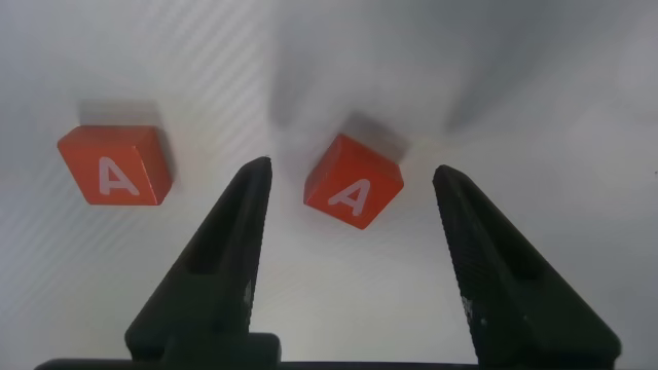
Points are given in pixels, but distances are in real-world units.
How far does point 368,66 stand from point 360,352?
0.644 feet

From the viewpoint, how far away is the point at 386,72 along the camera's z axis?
117 mm

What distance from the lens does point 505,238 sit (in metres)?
0.092

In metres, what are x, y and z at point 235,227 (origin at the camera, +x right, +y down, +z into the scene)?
(-0.027, 0.012, 0.100)

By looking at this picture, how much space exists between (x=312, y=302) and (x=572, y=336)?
14.7 centimetres

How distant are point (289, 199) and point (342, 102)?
2.02 inches

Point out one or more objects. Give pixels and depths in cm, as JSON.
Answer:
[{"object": "block", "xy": [353, 182], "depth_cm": 12.7}]

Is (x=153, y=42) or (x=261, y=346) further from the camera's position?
(x=153, y=42)

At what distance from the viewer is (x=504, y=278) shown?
0.266 feet

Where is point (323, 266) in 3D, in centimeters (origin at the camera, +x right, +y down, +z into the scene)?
(-0.2, 4.2, 17.8)

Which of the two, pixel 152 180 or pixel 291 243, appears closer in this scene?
pixel 152 180

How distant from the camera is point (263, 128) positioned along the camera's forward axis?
0.129m

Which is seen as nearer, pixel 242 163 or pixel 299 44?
pixel 299 44

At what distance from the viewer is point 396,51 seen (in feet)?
0.368

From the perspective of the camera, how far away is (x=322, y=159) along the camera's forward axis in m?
0.136

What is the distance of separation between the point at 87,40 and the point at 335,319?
0.184m

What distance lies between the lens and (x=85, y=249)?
17.0 cm

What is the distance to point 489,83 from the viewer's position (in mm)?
119
